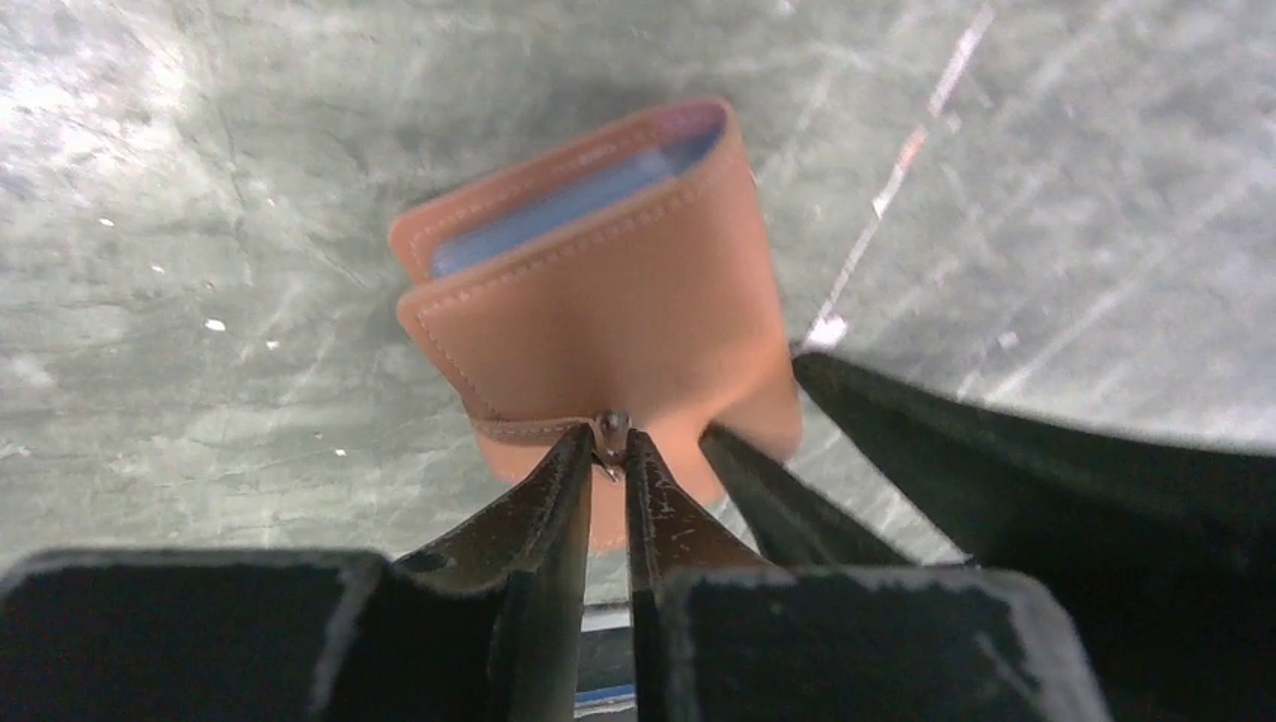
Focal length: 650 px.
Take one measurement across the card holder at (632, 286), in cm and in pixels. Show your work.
Actual size ≈ 7.7 cm
Edges: (439, 372), (776, 280)
Size in the image = √((776 − 439)² + (372 − 280)²) = 349 px
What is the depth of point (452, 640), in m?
0.05
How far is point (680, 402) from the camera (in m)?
0.16
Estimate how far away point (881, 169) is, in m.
0.16
